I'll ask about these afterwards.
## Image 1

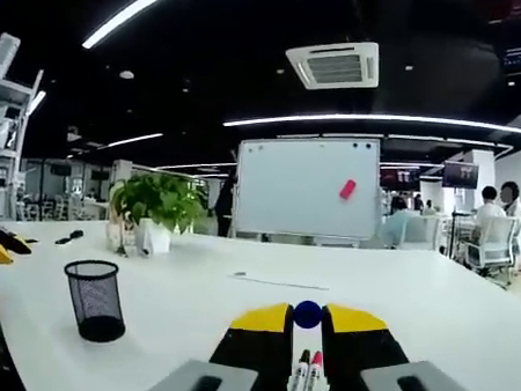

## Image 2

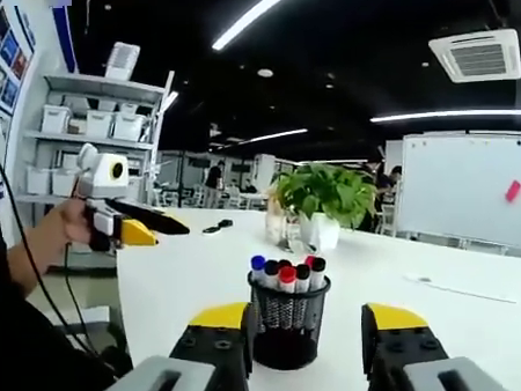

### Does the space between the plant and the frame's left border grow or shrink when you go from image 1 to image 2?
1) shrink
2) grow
2

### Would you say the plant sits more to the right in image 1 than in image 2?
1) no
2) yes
1

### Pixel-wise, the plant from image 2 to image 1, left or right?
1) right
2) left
2

